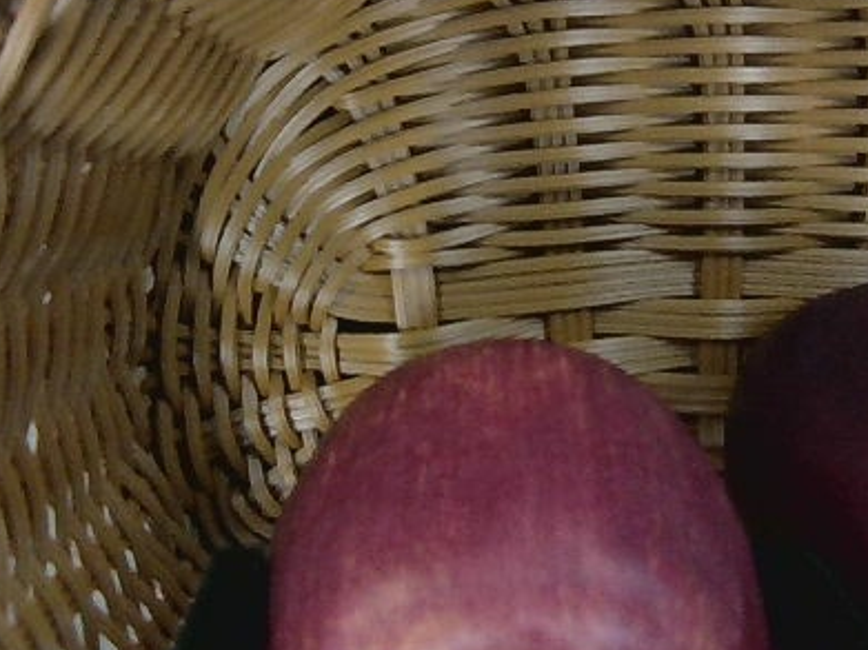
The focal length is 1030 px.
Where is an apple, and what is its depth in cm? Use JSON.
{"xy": [511, 560], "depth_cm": 11.6}
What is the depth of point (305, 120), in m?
0.195
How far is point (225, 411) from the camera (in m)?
0.207
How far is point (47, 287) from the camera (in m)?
0.170
